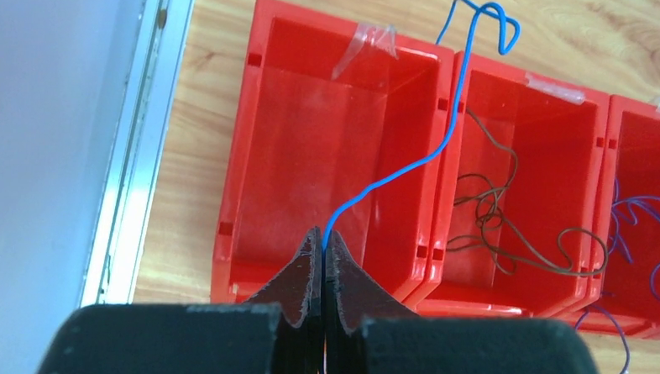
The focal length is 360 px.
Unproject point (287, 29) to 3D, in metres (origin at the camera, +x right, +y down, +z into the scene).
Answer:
(-0.024, -0.088, 0.205)

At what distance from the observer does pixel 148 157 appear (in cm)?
27.6

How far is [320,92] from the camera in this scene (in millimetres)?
277

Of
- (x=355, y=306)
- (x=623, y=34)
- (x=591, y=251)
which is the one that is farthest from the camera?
(x=623, y=34)

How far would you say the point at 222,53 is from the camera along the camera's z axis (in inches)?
10.36

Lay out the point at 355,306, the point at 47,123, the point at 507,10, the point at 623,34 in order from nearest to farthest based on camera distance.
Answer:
the point at 355,306 < the point at 47,123 < the point at 507,10 < the point at 623,34

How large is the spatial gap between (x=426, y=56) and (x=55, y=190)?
24.3 cm

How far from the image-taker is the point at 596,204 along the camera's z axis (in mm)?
245

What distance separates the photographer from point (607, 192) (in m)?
0.245

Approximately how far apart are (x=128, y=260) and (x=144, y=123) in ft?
0.347

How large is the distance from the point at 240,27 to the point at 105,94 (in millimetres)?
106

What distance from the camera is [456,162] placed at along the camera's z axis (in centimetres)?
21.7

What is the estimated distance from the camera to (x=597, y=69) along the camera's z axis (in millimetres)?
347

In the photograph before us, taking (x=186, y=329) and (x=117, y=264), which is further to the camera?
(x=117, y=264)

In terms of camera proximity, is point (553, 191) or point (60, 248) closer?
point (60, 248)

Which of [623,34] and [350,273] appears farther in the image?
[623,34]

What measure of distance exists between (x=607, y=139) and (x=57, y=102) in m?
0.358

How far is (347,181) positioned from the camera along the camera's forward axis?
11.10 inches

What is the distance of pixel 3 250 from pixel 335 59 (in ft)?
0.780

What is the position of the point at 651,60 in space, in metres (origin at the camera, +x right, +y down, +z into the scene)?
(0.319, -0.126, 0.363)

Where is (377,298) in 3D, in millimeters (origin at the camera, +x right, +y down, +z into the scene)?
(11, 25, 81)

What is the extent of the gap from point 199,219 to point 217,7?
0.153 meters

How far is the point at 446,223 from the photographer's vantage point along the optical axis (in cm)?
21.4
